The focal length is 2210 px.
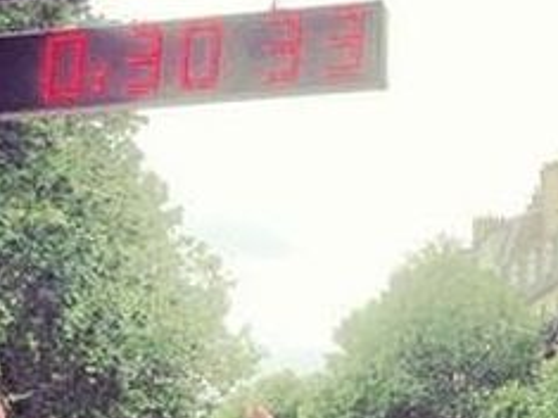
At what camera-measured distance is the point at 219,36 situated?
1047 centimetres

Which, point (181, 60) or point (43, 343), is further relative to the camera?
point (43, 343)

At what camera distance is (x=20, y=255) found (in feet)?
112

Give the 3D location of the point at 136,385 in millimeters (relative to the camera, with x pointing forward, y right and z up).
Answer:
(49754, -3210, -3989)

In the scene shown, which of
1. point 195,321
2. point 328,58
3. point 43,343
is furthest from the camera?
point 195,321

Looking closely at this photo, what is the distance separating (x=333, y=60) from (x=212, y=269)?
49153 mm

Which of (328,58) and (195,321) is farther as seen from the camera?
(195,321)

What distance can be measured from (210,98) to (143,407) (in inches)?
1534

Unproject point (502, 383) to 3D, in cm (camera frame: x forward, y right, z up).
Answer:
(7613, 760, -595)

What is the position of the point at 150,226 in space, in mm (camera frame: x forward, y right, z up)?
(49837, -2894, -404)

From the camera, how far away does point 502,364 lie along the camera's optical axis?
2992 inches

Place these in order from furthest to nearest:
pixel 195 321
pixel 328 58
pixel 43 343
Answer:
pixel 195 321 → pixel 43 343 → pixel 328 58

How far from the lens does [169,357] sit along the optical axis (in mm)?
51603

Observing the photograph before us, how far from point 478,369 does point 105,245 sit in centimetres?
3827

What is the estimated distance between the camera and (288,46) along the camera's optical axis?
1032 cm

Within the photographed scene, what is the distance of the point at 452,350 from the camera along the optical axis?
248 ft

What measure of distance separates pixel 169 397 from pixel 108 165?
1030 centimetres

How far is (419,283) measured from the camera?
255ft

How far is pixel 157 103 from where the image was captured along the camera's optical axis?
1052 centimetres

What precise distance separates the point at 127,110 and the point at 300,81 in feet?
3.00

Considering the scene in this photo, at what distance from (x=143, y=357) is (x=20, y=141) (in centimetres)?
2115

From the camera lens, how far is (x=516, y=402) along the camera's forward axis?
238 feet
